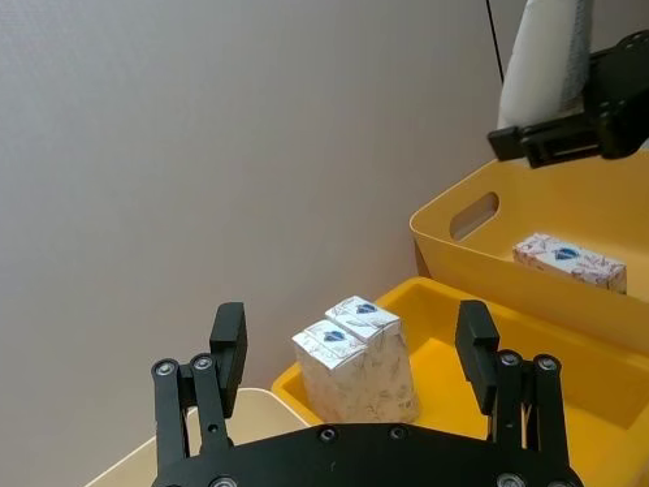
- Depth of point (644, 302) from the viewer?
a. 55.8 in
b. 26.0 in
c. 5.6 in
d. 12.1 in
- d
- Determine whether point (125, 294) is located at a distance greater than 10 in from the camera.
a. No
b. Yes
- b
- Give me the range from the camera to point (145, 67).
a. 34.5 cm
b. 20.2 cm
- a
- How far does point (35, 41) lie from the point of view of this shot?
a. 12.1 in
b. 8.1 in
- a
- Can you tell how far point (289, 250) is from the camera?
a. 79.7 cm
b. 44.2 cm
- b
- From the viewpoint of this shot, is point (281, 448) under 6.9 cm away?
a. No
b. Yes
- a
